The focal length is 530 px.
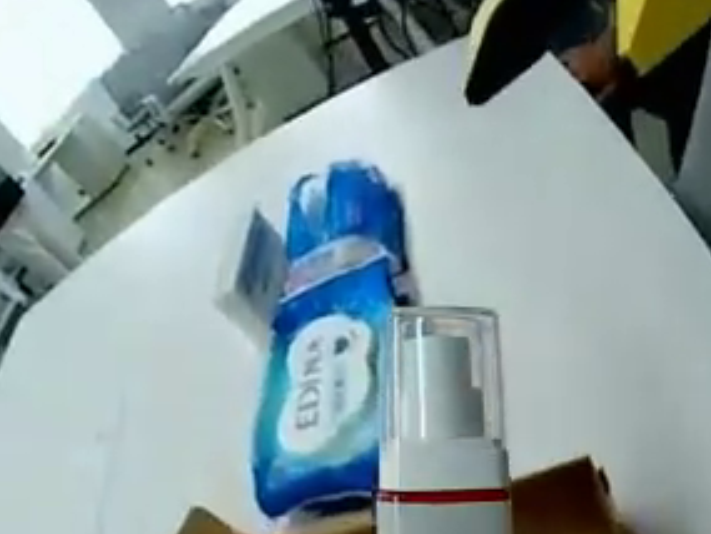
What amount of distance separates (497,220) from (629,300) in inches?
5.49

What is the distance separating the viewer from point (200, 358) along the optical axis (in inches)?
20.03

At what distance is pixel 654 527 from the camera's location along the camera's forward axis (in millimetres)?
205

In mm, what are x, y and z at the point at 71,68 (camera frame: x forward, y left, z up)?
(4453, 2879, 2043)

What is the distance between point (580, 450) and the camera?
0.26 metres

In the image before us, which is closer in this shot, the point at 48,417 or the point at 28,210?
the point at 48,417

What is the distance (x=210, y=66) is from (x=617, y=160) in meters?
2.02

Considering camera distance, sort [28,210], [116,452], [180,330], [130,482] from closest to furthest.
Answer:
[130,482] → [116,452] → [180,330] → [28,210]

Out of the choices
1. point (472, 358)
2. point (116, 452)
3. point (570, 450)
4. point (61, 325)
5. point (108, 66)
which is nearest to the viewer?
point (472, 358)

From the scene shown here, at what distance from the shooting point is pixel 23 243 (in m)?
3.03

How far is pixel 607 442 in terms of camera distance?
0.819 ft

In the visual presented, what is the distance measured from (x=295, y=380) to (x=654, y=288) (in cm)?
24.8

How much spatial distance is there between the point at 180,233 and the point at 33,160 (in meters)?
4.82

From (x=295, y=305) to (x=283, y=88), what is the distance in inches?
110.82

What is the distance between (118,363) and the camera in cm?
60.7

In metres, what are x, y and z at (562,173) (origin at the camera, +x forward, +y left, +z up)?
(0.414, -0.169, 0.083)

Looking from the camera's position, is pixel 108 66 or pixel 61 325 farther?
pixel 108 66

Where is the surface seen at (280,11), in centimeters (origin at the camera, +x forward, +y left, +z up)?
(192.5, 33.1, 102.2)

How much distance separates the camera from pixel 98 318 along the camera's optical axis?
0.74 m

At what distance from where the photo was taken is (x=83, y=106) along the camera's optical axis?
4425 millimetres

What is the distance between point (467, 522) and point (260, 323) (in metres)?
0.37

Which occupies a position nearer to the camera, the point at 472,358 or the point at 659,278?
the point at 472,358

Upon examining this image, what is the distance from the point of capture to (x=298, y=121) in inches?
31.31
